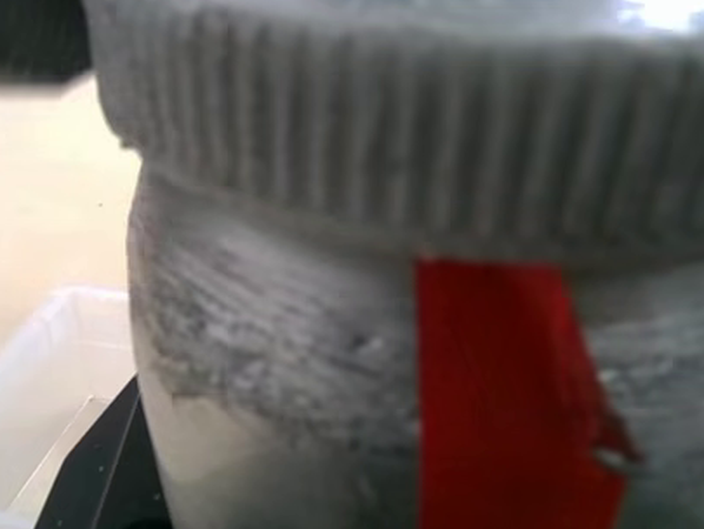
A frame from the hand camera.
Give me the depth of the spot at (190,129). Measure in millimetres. 53 mm
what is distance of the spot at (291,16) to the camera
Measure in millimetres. 46 mm
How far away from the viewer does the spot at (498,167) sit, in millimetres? 47 mm
